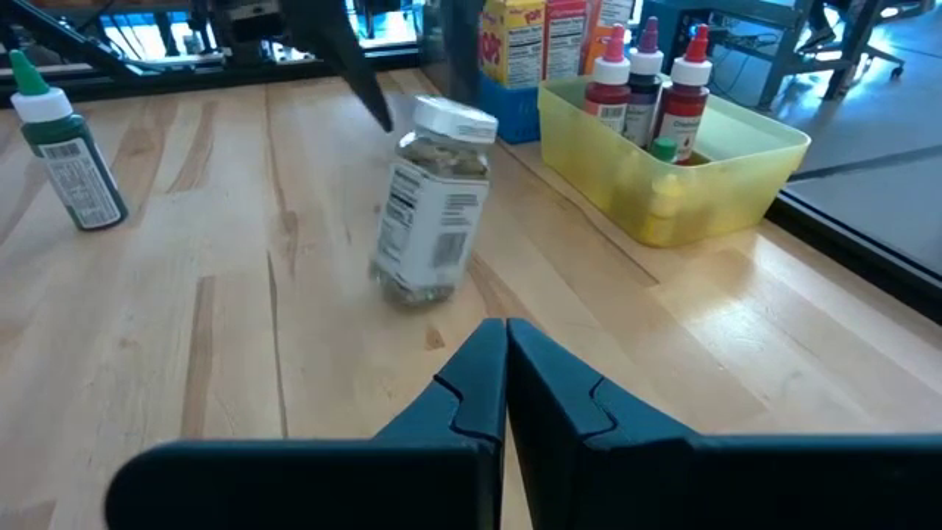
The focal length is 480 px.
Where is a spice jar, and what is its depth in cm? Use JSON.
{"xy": [430, 215], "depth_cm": 25.3}
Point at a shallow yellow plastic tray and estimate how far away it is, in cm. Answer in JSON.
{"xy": [674, 205], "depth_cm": 30.9}
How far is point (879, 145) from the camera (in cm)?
239.6
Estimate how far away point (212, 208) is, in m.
0.376
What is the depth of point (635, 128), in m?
0.397
